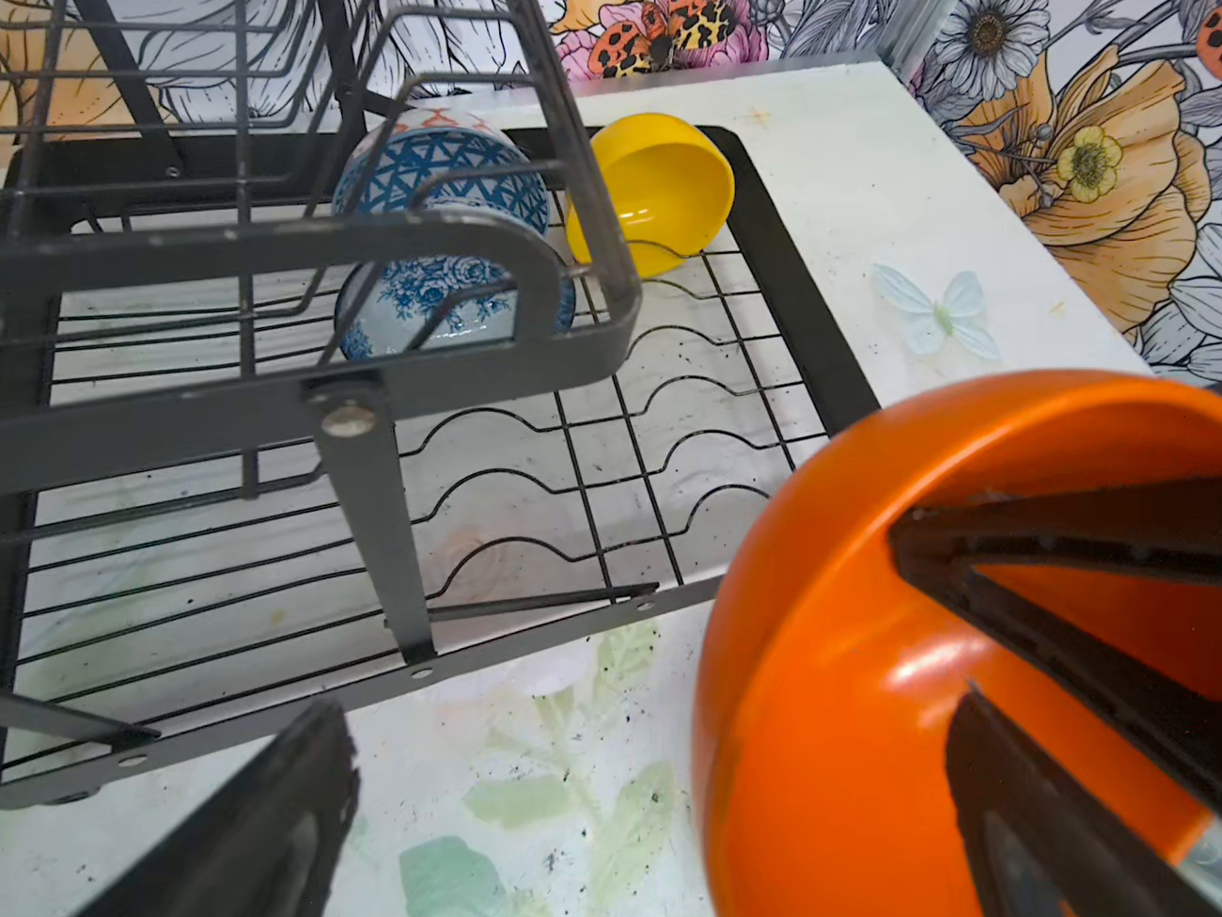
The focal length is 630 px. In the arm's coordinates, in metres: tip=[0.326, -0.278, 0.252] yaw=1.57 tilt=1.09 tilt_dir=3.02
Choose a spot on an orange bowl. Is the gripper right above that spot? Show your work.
Orange bowl: pixel (840, 794)
Going straight down, the gripper lands at: (529, 814)
Error right in the picture ≈ 0.059 m
Error up in the picture ≈ -0.003 m
Picture right, in the arm's axes = (cos(yaw), sin(yaw)) = (cos(1.57), sin(1.57)) = (0.001, 1.000)
Picture up, in the arm's axes = (-sin(yaw), cos(yaw)) = (-1.000, 0.001)
Move = error right · picture right + error up · picture up = 0.059 · (0.001, 1.000) + (-0.003) · (-1.000, 0.001) = (0.003, 0.059) m
Goal = tip + move = (0.326, -0.278) + (0.003, 0.059) = (0.329, -0.219) m
Length of the move = √(0.003² + 0.059²) = 0.059 m
Lined up (within 0.02 m)? 0.059 ≥ 0.02, so no
